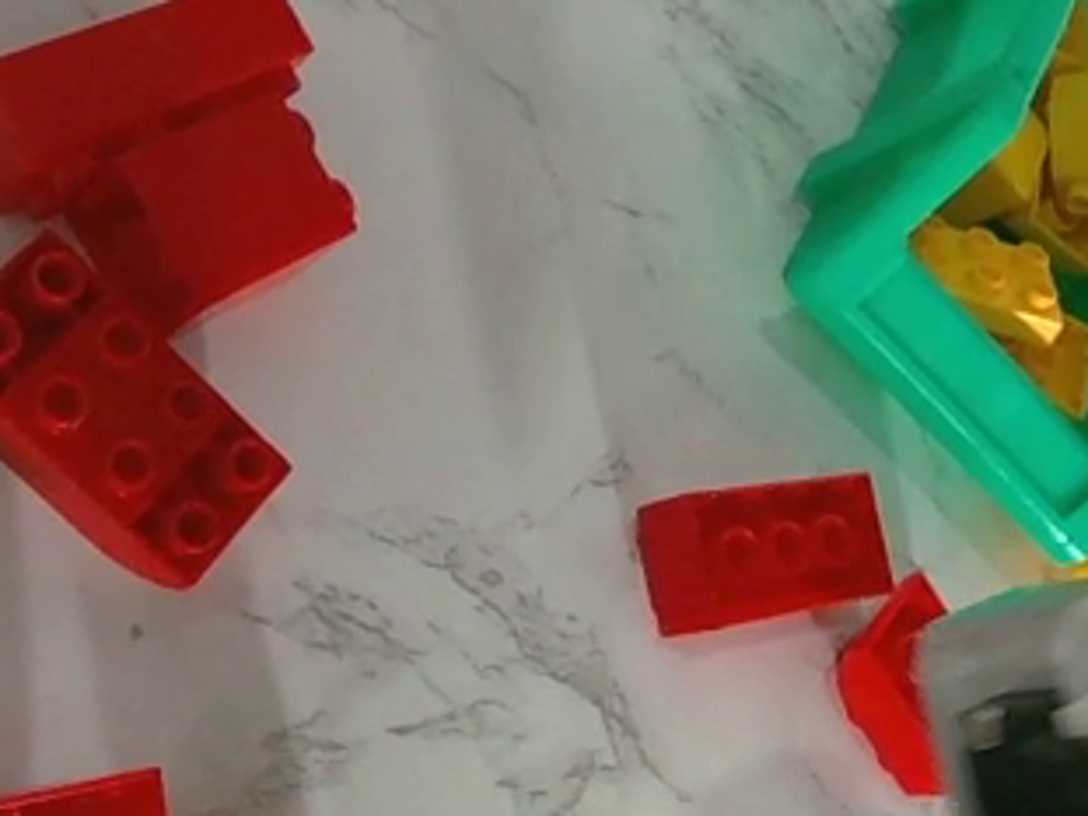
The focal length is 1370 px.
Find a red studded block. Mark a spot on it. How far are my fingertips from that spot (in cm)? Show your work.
Where the fingertips would meet: pixel (575, 779), depth ≈ 9.5 cm
Red studded block: pixel (50, 372), depth ≈ 23.9 cm
Forward = object depth - fingertip depth = 23.9 - 9.5 = 14.4 cm
Right of the fingertips ≈ -9.0 cm
Down from the fingertips ≈ -2.6 cm
Total distance = √(forward² + right² + down²) = √(14.4² + (-9.0)² + (-2.6)²) = 17.2 cm
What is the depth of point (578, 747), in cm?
30.6
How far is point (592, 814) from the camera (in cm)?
30.3
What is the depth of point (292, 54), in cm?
27.2
